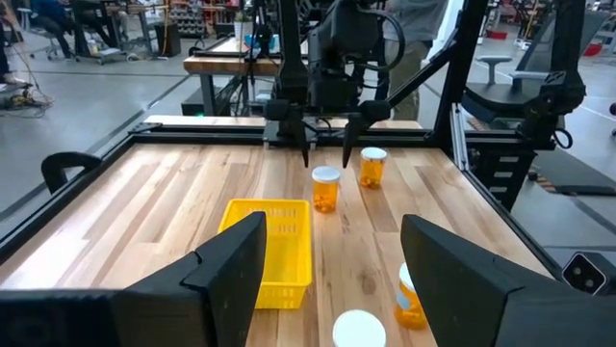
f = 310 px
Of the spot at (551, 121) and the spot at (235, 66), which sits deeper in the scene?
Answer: the spot at (235, 66)
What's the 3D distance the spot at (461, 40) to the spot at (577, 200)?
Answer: 223 cm
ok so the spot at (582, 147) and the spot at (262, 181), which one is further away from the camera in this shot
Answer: the spot at (582, 147)
